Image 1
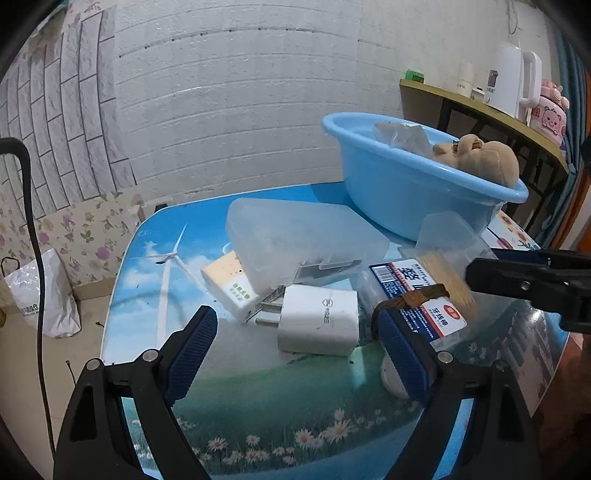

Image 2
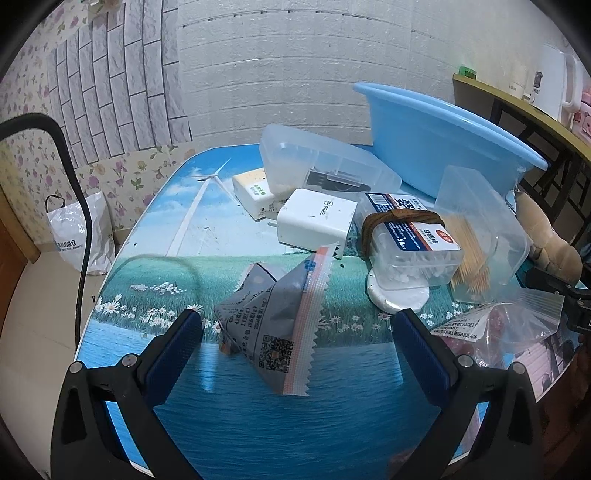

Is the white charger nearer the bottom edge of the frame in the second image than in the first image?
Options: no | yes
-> no
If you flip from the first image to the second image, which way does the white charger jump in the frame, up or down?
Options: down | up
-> up
